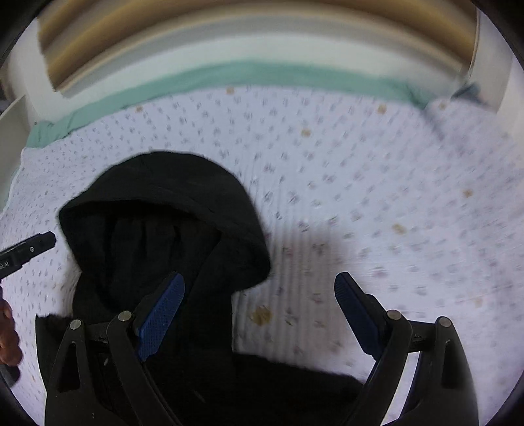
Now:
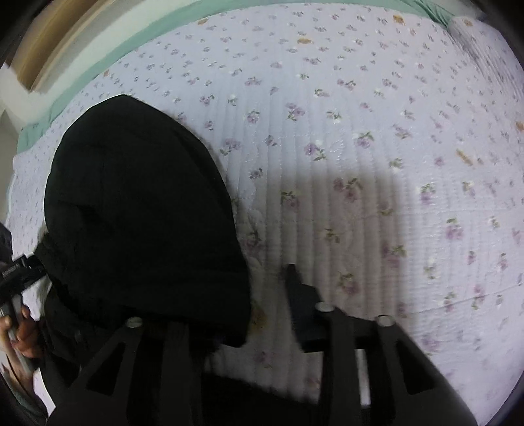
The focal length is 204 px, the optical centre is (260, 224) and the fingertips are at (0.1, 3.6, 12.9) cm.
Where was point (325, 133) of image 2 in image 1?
[310, 215]
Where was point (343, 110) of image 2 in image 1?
[323, 199]
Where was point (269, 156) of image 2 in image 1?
[276, 225]
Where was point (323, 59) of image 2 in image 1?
[317, 152]
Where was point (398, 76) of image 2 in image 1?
[367, 167]
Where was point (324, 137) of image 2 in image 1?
[309, 217]
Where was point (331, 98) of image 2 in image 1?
[317, 189]
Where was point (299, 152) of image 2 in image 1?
[294, 225]
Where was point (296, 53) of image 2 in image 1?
[299, 144]
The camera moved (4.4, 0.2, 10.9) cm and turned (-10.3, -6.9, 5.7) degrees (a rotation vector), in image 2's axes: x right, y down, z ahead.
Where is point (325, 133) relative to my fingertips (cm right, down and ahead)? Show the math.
Same point in image 1: (310, 215)
Lens distortion: too large to triangulate
Estimated depth ≈ 13.6 cm
Right of the camera ≈ 4.9 cm
Down from the camera ≈ -6.8 cm
Offset = (right, down, depth) - fingertips = (4.9, -6.8, 13.6) - (0.1, 3.6, 12.9) = (4.8, -10.4, 0.7) cm
If I closed now, would that point be between the fingertips? no
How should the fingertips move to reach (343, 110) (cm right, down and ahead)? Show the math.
Same point in image 1: (323, 199)
Lens distortion: too large to triangulate
Estimated depth ≈ 13.6 cm
Right of the camera ≈ 6.7 cm
Down from the camera ≈ -9.2 cm
Offset = (right, down, depth) - fingertips = (6.7, -9.2, 13.6) - (0.1, 3.6, 12.9) = (6.6, -12.8, 0.7) cm
If I closed now, would that point be between the fingertips? no
